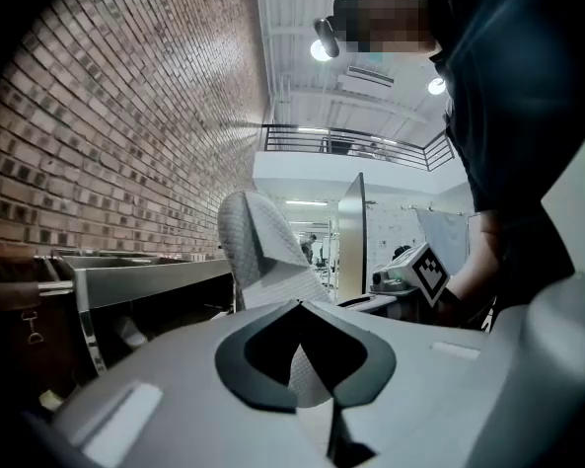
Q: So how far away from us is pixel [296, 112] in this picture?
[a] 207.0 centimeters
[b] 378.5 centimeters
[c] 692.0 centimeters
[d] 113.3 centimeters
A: [b] 378.5 centimeters
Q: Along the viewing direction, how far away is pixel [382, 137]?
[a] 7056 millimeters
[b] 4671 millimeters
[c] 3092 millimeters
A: [c] 3092 millimeters
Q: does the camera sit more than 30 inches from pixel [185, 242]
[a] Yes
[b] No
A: [a] Yes
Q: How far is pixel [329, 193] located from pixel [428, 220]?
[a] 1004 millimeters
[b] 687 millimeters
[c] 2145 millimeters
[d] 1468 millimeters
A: [c] 2145 millimeters
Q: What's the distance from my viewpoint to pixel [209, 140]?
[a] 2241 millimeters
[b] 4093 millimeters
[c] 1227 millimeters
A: [c] 1227 millimeters
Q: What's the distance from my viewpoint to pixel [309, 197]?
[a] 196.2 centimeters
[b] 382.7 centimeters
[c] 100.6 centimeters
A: [b] 382.7 centimeters
